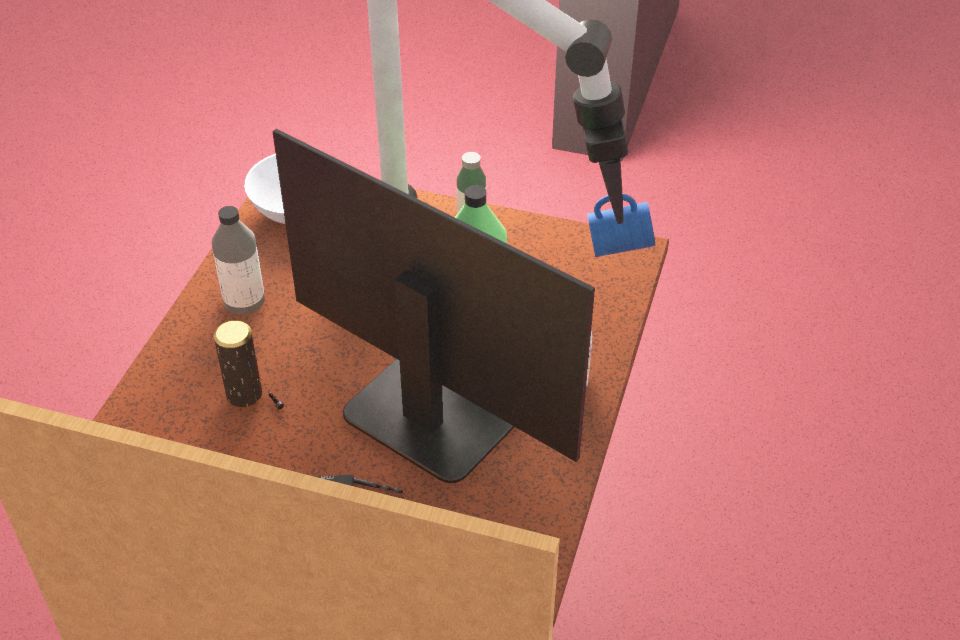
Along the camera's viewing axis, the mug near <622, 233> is 6.2 feet out.
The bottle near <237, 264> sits 6.3 feet from the camera.
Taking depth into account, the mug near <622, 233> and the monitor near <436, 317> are 1.3 feet apart.
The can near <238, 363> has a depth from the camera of 5.8 feet.
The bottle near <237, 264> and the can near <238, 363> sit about 0.7 feet from each other.
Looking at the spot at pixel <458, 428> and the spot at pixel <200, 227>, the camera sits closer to the spot at pixel <458, 428>.
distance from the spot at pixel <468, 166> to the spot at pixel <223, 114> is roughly 5.3 feet
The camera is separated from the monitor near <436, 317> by 5.4 feet.
